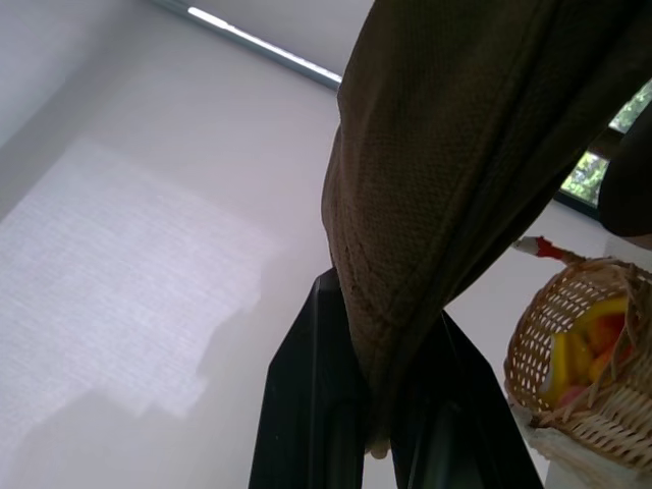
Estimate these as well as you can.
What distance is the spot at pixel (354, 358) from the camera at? 0.063 metres
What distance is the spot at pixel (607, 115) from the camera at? 0.062 metres
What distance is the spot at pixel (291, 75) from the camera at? 0.830 metres
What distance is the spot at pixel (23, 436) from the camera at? 0.526 metres
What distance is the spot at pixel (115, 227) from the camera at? 0.652 metres
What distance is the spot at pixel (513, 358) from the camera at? 0.459 metres
